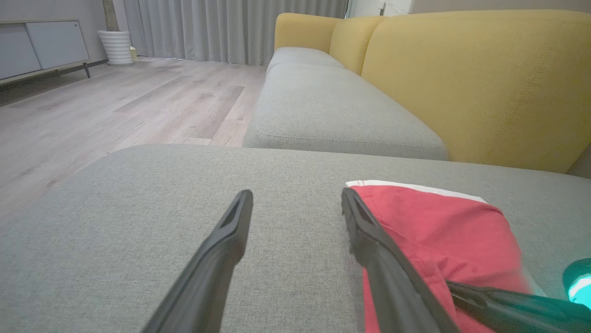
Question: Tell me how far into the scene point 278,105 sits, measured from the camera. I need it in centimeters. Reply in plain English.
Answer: The distance from the camera to point 278,105 is 68.7 centimeters.

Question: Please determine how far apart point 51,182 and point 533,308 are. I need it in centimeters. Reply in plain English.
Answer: Point 51,182 and point 533,308 are 129.5 centimeters apart.

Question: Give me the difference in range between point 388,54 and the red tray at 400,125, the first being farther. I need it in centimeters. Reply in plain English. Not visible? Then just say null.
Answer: null

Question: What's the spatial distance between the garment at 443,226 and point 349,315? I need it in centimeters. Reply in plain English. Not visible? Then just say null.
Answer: distance from the garment at 443,226 to point 349,315 is roughly 11.3 centimeters

